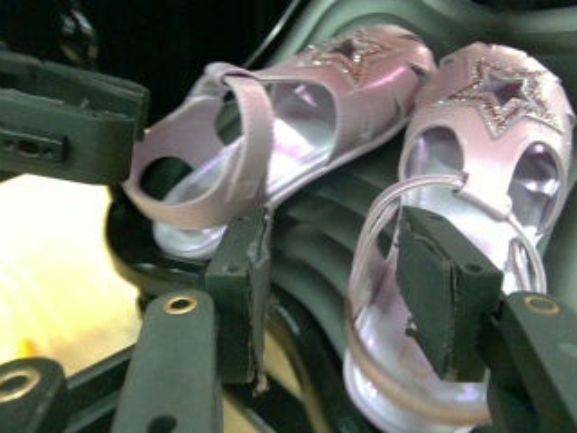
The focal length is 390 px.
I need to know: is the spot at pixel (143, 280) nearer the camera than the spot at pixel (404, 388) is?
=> nope
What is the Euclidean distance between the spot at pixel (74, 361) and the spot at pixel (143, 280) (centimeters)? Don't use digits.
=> twelve centimetres
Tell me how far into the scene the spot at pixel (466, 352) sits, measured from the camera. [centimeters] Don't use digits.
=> eight centimetres
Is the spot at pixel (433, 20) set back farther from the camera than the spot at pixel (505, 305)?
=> yep
